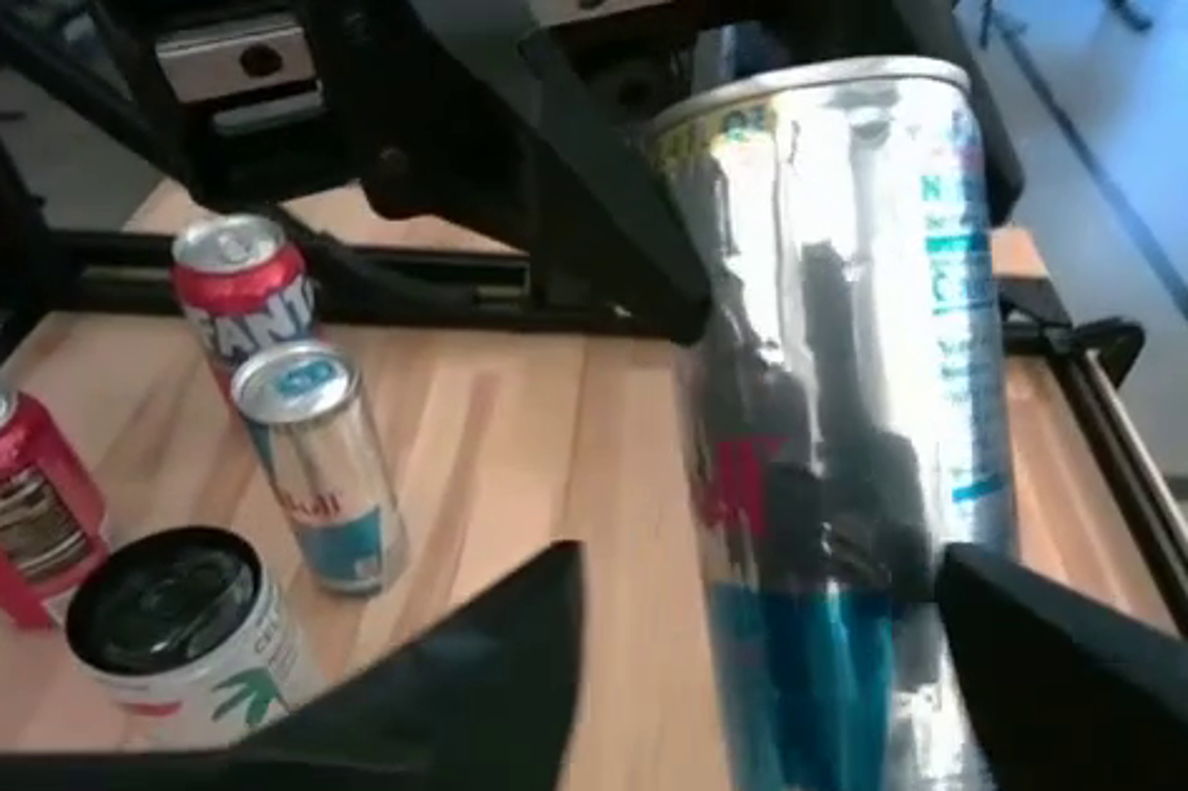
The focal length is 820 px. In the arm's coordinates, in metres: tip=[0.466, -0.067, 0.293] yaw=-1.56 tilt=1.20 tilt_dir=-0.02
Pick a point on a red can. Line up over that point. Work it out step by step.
Red can: pixel (244, 290)
Where the gripper would land: (785, 597)
Gap right in the image ≈ -0.248 m
Gap up in the image ≈ 0.311 m
Image right, in the arm's axes = (cos(yaw), sin(yaw)) = (cos(-1.56), sin(-1.56)) = (0.011, -1.000)
Image up, in the arm's axes = (-sin(yaw), cos(yaw)) = (1.000, 0.011)
Move = gap right × image right + gap up × image up = -0.248 × (0.011, -1.000) + 0.311 × (1.000, 0.011) = (0.308, 0.251) m
Target = tip + move = (0.466, -0.067) + (0.308, 0.251) = (0.774, 0.184) m
Length of the move = √(0.308² + 0.251²) = 0.397 m
Lined up before moving (within 0.02 m)? 0.397 ≥ 0.02, so no
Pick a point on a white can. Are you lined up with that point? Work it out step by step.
White can: pixel (184, 631)
Where the gripper would land: (785, 597)
Gap right in the image ≈ -0.159 m
Gap up in the image ≈ 0.076 m (measured parallel to the ground, though from here the point appears below the landing spot)
Image right, in the arm's axes = (cos(yaw), sin(yaw)) = (cos(-1.56), sin(-1.56)) = (0.011, -1.000)
Image up, in the arm's axes = (-sin(yaw), cos(yaw)) = (1.000, 0.011)
Move = gap right × image right + gap up × image up = -0.159 × (0.011, -1.000) + 0.076 × (1.000, 0.011) = (0.074, 0.160) m
Target = tip + move = (0.466, -0.067) + (0.074, 0.160) = (0.540, 0.093) m
Length of the move = √(0.074² + 0.160²) = 0.176 m
Lined up (within 0.02 m)? 0.176 ≥ 0.02, so no
